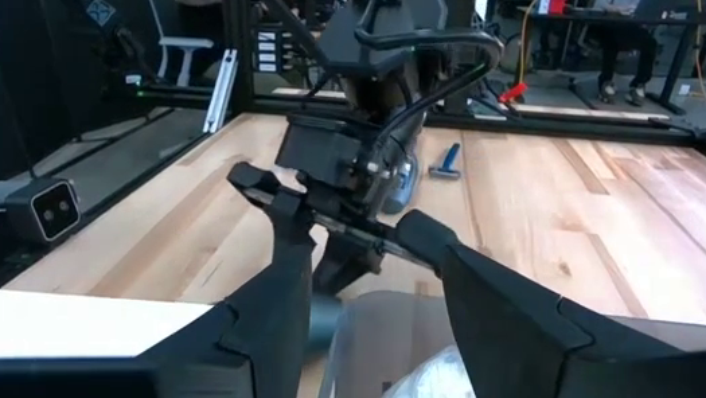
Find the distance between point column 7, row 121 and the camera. Roughly 2.27 m
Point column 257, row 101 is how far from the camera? Roughly 0.76 m
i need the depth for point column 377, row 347 Roughly 0.22 m
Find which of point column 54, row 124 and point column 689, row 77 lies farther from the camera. Point column 689, row 77
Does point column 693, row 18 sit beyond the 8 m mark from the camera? Nope
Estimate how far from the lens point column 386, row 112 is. Roughly 0.29 m
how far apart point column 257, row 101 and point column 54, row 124 Roughly 2.53 m
